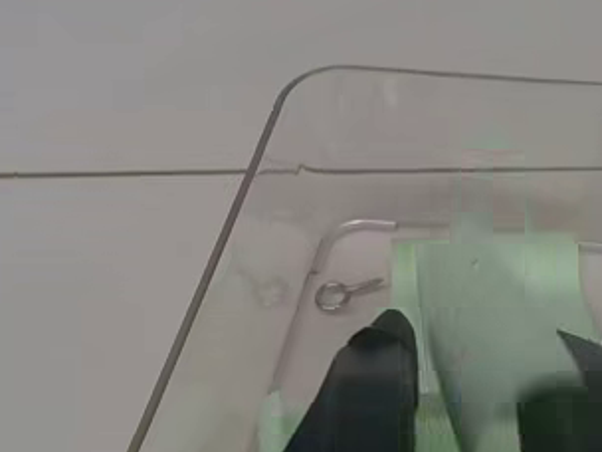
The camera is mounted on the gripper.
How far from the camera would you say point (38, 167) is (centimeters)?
27.3 centimeters

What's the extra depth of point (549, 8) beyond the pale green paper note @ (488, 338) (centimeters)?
20.8 centimeters

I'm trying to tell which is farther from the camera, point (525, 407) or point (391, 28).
Point (391, 28)

